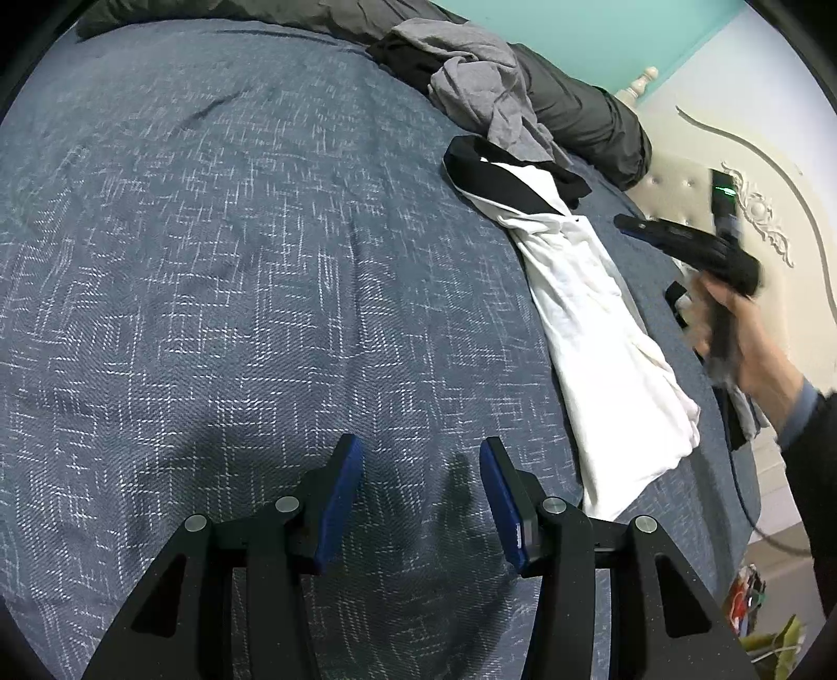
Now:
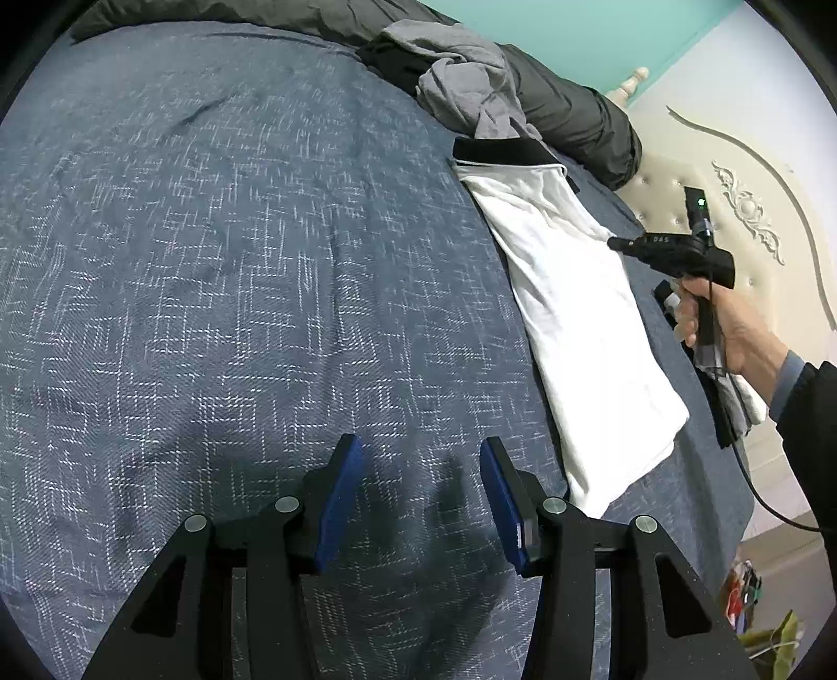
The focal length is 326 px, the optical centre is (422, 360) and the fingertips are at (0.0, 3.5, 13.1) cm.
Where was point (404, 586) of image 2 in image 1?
[428, 591]
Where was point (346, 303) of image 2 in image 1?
[368, 303]
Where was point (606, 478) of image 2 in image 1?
[621, 481]
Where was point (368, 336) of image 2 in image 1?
[391, 337]
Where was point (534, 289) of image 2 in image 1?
[553, 291]
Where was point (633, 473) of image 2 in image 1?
[647, 476]
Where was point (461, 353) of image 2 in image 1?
[483, 355]
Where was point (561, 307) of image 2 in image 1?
[579, 310]
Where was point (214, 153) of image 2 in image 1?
[228, 147]
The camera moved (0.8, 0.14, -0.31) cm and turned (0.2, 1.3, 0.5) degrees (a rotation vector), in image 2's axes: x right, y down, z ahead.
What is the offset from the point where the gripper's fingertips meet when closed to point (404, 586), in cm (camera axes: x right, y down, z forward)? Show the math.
In image 1: (428, 591)
Lens distortion: too large to triangulate
Estimated depth ~ 11.5 cm
Right of the camera ~ -0.8 cm
Down from the camera ~ 9.7 cm
Offset = (right, down, depth) - fingertips = (-0.8, 9.7, 11.5) - (0.0, 3.5, 13.1) = (-0.8, 6.2, -1.6) cm
Is that point where the fingertips would close? no
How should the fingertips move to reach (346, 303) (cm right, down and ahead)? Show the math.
In image 1: (368, 303)
Lens distortion: too large to triangulate
Estimated depth ~ 15.8 cm
Right of the camera ~ -3.8 cm
Down from the camera ~ -2.9 cm
Offset = (right, down, depth) - fingertips = (-3.8, -2.9, 15.8) - (0.0, 3.5, 13.1) = (-3.8, -6.4, 2.7) cm
Is that point where the fingertips would close? no
